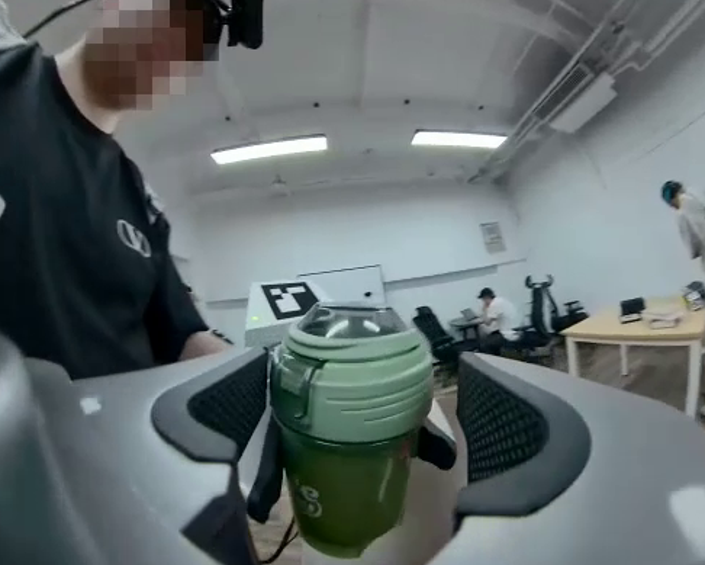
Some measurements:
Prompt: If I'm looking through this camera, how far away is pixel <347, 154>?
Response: 291 cm

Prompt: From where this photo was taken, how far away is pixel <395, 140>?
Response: 268 cm

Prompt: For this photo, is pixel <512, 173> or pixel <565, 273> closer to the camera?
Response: pixel <565, 273>

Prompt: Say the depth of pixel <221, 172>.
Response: 290 cm

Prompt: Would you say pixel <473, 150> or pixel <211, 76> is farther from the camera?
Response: pixel <473, 150>

